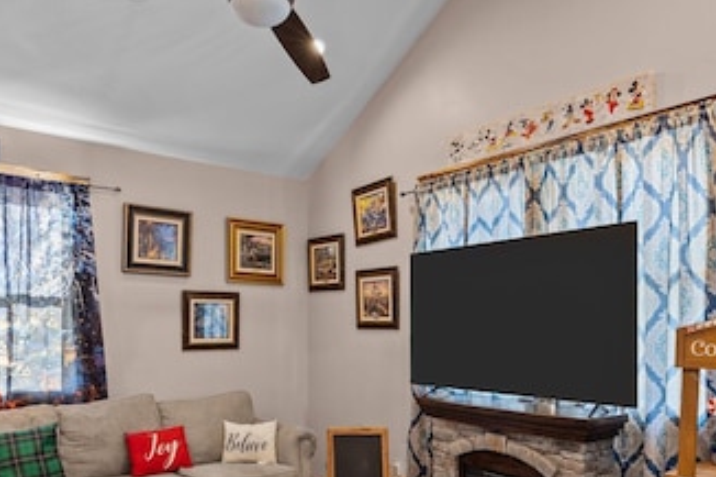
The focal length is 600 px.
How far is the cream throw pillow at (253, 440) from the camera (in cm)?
410.5
